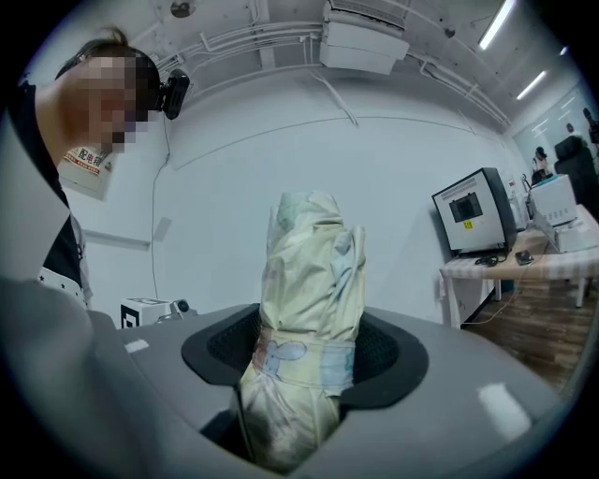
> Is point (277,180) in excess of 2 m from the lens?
No.
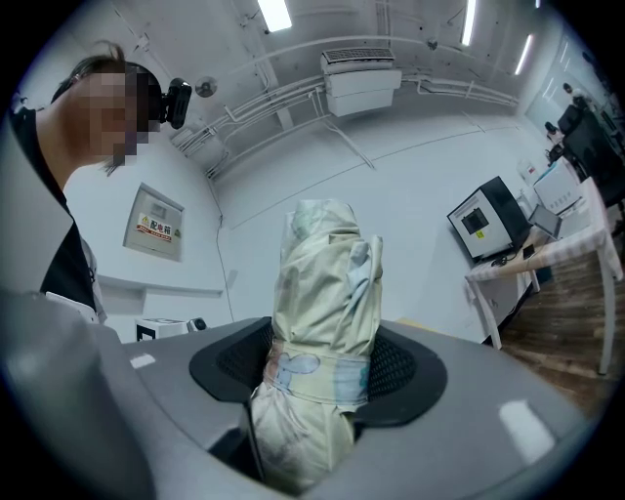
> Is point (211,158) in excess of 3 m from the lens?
No.
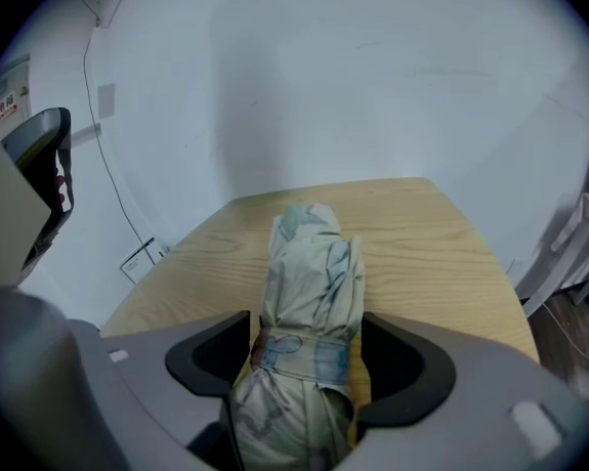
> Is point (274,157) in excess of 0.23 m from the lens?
Yes.
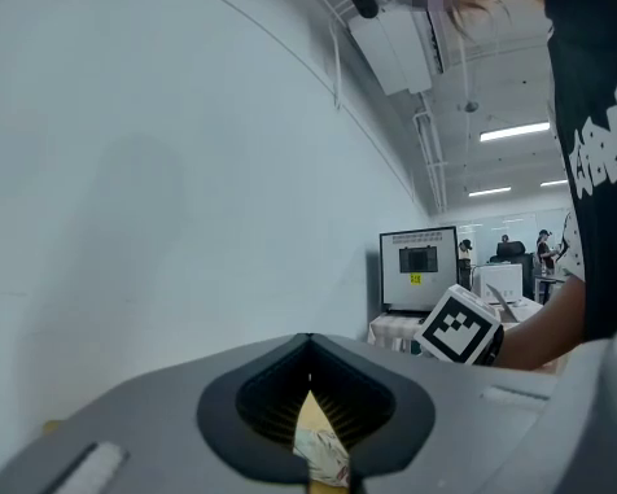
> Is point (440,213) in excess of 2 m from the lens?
Yes.
